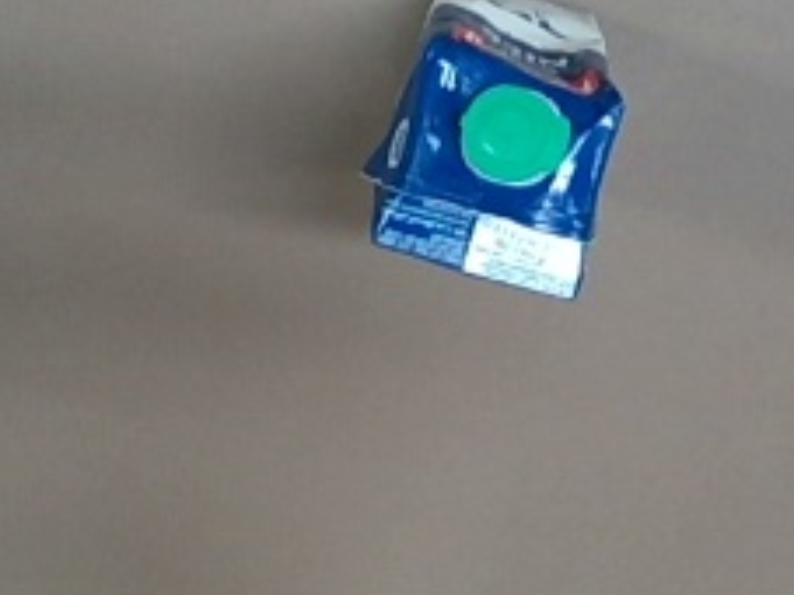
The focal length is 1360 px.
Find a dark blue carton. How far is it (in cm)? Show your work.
Position in the image: (487, 166)
Endpoints: (400, 108), (606, 163)
Size in pixels = sqrt((606 - 400)**2 + (163 - 108)**2) = 213 px
Physical size ~ 7.2 cm
Depth = focal length * physical size / size in pixels = 1360 * 7.2 / 213 = 46.0 cm
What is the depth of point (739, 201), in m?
0.653
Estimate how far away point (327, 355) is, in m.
0.666
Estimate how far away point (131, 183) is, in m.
0.649
